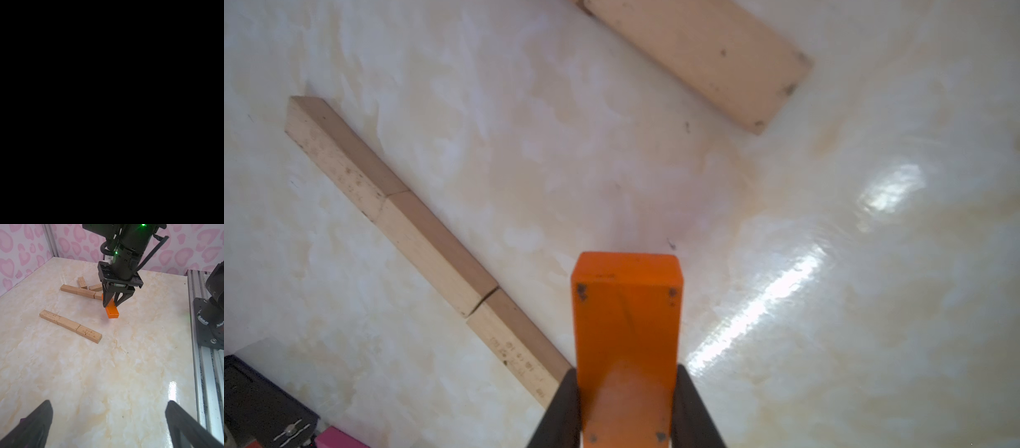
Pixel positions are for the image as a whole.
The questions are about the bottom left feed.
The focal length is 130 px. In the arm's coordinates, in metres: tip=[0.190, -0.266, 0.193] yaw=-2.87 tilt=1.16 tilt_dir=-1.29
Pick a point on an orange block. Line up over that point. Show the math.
Orange block: pixel (113, 311)
Going straight down, the gripper lands at: (111, 430)
Gap right in the image ~ 0.008 m
Gap up in the image ~ 0.253 m
Image right, in the arm's axes = (cos(yaw), sin(yaw)) = (cos(-2.87), sin(-2.87)) = (-0.963, -0.268)
Image up, in the arm's axes = (-sin(yaw), cos(yaw)) = (0.268, -0.963)
Move = gap right * image right + gap up * image up = 0.008 * (-0.963, -0.268) + 0.253 * (0.268, -0.963) = (0.060, -0.246) m
Goal = tip + move = (0.190, -0.266) + (0.060, -0.246) = (0.250, -0.512) m
Length of the move = sqrt(0.060**2 + (-0.246)**2) = 0.253 m
Lined up before the move (within 0.02 m)? 0.253 >= 0.02, so no
